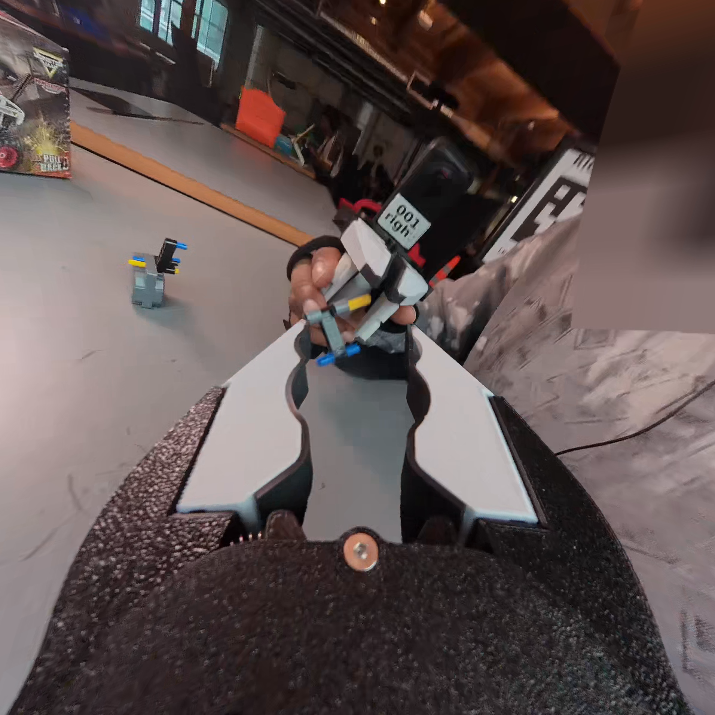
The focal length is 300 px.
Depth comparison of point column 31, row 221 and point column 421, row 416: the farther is point column 31, row 221.
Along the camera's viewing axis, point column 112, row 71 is 107.5 in out.
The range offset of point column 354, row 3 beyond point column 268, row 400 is 160.8 in.
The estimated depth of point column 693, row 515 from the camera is 6.0 in.
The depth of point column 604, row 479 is 7.4 in.
